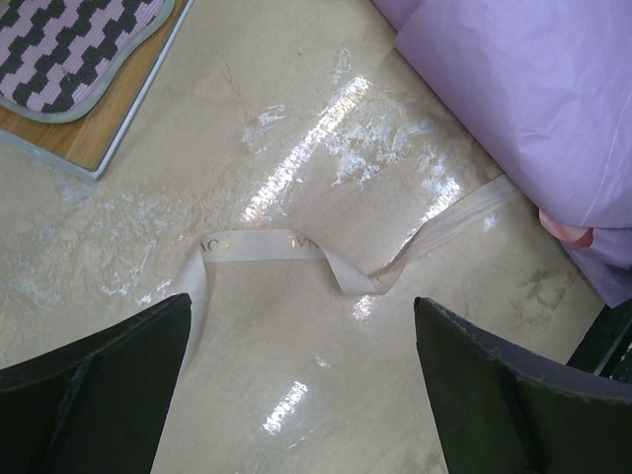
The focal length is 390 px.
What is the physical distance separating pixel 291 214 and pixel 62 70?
0.189m

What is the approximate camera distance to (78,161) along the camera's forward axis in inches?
11.03

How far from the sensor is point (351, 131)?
325 millimetres

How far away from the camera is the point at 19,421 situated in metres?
0.063

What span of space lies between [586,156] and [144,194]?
0.335m

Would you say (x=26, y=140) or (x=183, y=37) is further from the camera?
(x=183, y=37)

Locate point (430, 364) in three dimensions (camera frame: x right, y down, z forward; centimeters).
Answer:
(3.6, 4.1, 12.7)

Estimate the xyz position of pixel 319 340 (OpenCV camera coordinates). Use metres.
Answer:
(-0.002, 0.082, 0.316)

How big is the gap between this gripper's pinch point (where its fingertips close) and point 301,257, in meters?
0.167

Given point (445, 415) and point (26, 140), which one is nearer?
point (445, 415)

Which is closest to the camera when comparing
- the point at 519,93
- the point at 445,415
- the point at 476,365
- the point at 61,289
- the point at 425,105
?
the point at 476,365

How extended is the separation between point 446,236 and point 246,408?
0.219 m

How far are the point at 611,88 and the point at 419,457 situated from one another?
1.063 feet

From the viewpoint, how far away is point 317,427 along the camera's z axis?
314mm

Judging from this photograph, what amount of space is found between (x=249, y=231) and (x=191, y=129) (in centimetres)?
9.3

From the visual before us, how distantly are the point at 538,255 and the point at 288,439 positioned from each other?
0.271 metres

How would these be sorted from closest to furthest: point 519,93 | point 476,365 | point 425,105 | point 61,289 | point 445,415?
point 476,365 → point 445,415 → point 519,93 → point 61,289 → point 425,105

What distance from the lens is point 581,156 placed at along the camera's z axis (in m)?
0.282

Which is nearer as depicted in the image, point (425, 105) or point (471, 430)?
point (471, 430)

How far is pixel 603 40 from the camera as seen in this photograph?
0.866ft

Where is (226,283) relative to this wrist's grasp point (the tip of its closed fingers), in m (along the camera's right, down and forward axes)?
(-0.068, 0.010, 0.158)

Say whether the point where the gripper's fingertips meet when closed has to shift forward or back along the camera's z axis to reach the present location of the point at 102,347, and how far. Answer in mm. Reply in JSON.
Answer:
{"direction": "back", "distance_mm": 57}

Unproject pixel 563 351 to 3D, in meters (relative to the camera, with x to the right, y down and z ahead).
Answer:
(0.221, 0.102, 0.350)

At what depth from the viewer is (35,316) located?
0.285m

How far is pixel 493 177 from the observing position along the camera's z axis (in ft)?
1.127

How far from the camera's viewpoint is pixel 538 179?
0.295 meters

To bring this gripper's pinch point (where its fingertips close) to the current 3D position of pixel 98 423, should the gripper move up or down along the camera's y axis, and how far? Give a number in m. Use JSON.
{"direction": "down", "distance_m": 0.017}
